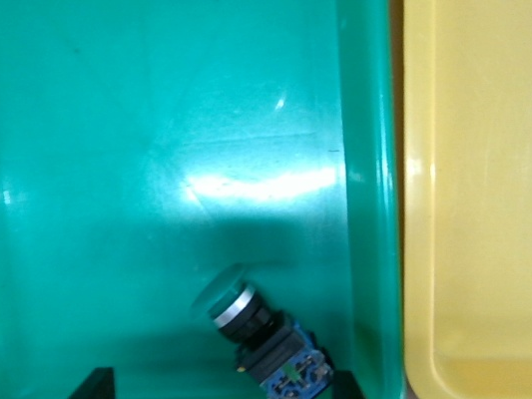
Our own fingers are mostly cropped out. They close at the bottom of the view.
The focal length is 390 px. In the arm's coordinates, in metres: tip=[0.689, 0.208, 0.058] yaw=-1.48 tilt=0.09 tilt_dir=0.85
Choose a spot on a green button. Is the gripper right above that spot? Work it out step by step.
Green button: at (266, 349)
Spot straight below the gripper: (236, 350)
Offset right in the image ≈ 0.016 m
Offset up in the image ≈ 0.004 m
Image right, in the arm's axes = (cos(yaw), sin(yaw)) = (cos(-1.48), sin(-1.48)) = (0.091, -0.996)
Image up, in the arm's axes = (-sin(yaw), cos(yaw)) = (0.996, 0.091)
Move = offset right * image right + offset up * image up = 0.016 * (0.091, -0.996) + 0.004 * (0.996, 0.091) = (0.005, -0.016) m
New position = tip + move = (0.689, 0.208) + (0.005, -0.016) = (0.694, 0.192) m
Distance to move = sqrt(0.005^2 + (-0.016)^2) = 0.017 m
Lined up (within 0.02 m)? 0.017 < 0.02, so yes
